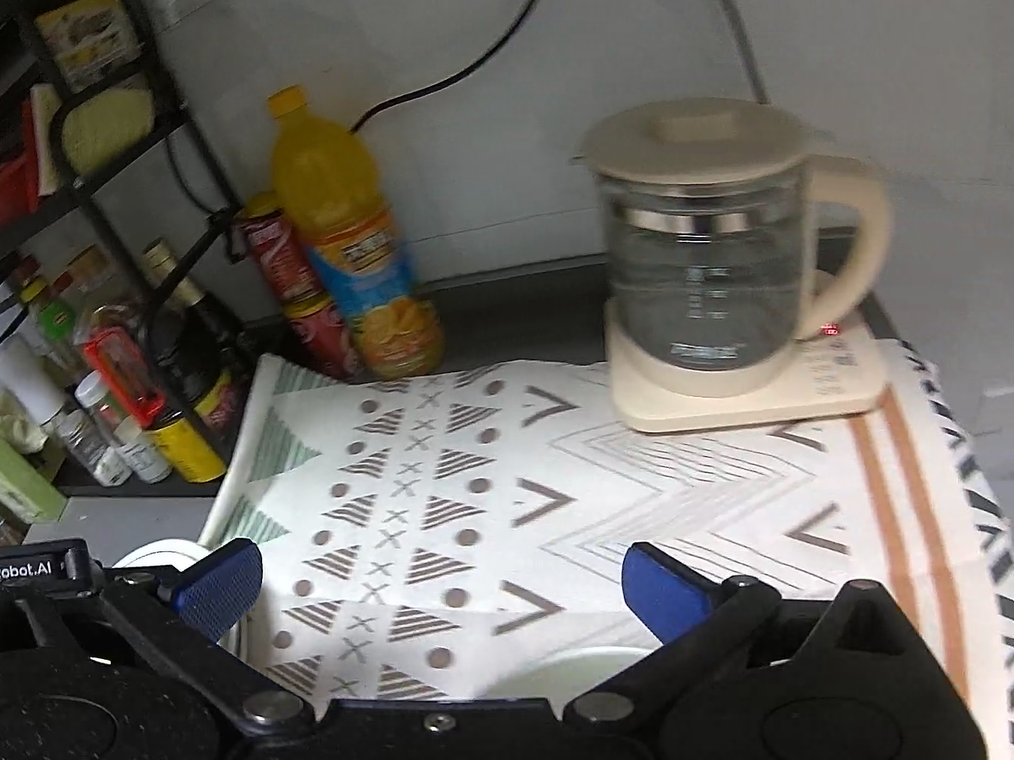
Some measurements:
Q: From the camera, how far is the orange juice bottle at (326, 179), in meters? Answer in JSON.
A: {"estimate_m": 0.382}
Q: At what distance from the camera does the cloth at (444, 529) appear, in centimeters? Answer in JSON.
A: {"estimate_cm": 38.6}
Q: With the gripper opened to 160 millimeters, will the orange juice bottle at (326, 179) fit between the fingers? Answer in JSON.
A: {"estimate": true}
